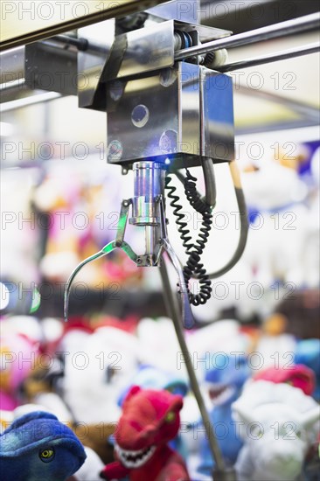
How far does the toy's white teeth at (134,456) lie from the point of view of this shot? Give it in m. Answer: About 1.72 m
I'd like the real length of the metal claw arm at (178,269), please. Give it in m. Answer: About 0.17 m
